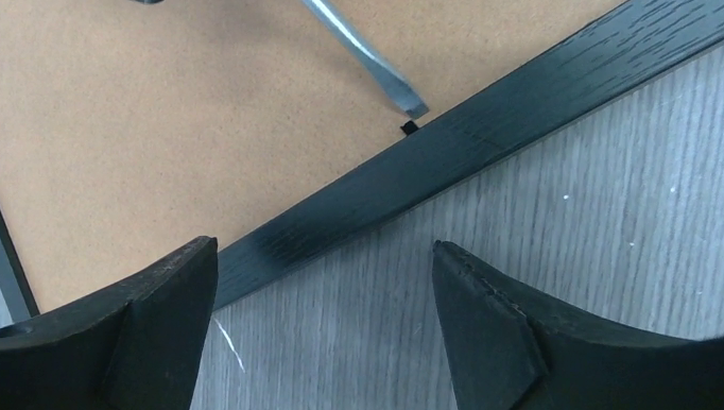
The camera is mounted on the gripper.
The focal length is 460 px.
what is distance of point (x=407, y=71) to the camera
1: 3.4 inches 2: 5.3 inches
2
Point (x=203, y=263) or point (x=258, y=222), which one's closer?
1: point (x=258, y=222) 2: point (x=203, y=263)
2
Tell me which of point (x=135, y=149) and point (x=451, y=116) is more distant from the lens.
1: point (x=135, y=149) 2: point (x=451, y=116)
1
